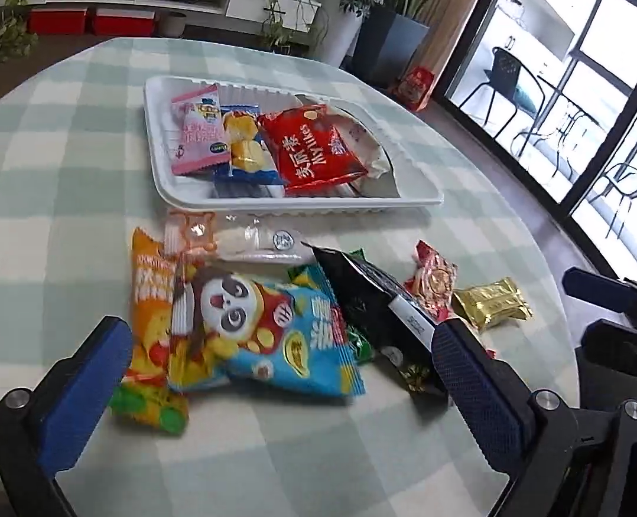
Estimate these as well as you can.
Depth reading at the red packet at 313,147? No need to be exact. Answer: Its depth is about 0.33 meters.
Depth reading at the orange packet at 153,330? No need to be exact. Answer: Its depth is about 0.17 meters.
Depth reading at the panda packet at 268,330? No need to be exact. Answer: Its depth is about 0.19 meters.
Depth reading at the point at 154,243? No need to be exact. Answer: Its depth is about 0.22 meters.
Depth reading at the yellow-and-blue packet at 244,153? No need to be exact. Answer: Its depth is about 0.29 meters.
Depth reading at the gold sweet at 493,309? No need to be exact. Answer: Its depth is about 0.31 meters.
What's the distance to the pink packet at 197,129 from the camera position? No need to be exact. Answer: The pink packet at 197,129 sits about 0.30 meters away.
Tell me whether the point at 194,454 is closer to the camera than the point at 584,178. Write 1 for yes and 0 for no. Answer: 1
